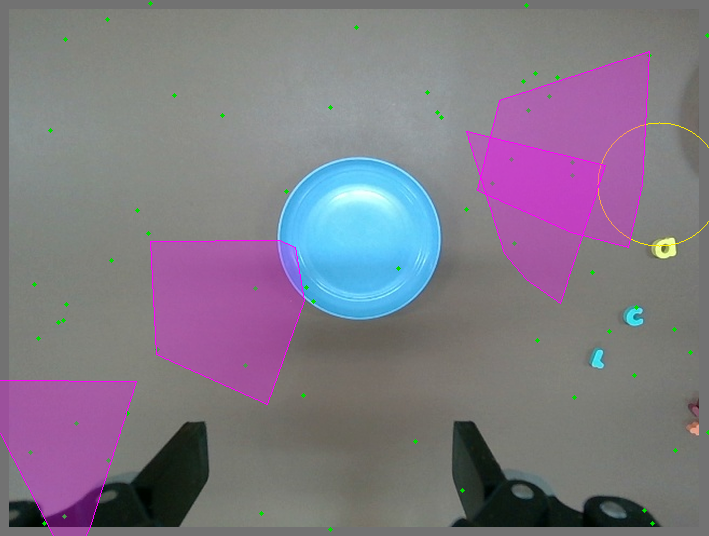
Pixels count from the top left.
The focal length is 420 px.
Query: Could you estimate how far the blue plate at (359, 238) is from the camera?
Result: 524 mm
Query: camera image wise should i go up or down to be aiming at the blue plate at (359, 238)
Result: Up
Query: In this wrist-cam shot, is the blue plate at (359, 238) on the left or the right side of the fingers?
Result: Right
